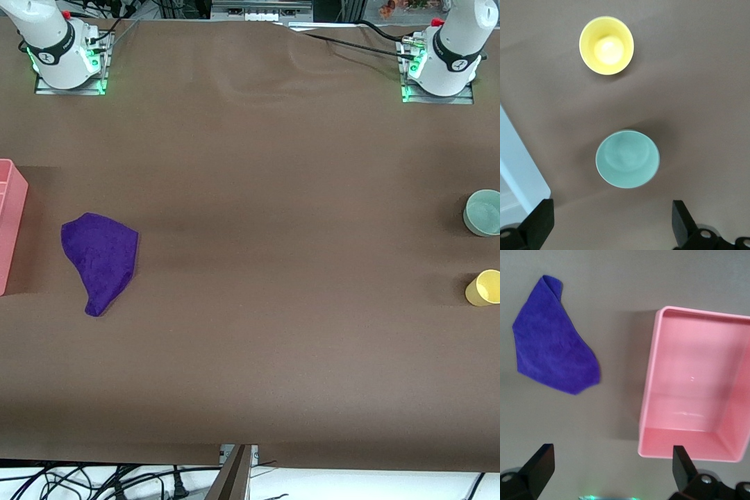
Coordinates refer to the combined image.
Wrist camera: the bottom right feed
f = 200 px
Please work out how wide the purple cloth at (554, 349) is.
5.9 in.
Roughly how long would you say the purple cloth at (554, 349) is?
8.9 in.
